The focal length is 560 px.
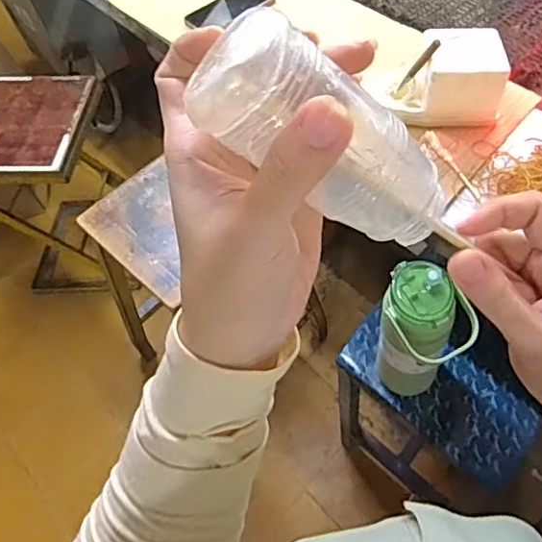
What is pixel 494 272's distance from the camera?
253mm

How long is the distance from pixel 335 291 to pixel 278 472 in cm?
46.4

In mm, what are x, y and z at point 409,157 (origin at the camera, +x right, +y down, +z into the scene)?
(56, -46, 210)

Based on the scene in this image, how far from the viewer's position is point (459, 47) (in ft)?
2.332

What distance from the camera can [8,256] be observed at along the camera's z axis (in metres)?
1.779

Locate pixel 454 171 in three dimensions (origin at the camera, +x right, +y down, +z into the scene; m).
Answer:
(0.257, -0.141, 0.736)

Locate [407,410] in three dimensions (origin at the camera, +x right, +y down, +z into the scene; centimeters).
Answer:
(21.7, 20.4, 88.7)

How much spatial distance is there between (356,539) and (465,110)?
0.537m

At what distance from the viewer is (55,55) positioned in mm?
1681

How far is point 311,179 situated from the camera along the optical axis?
0.584ft

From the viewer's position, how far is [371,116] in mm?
200

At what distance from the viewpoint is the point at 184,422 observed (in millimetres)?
245

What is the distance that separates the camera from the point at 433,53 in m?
0.708

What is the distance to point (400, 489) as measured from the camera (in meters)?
1.331
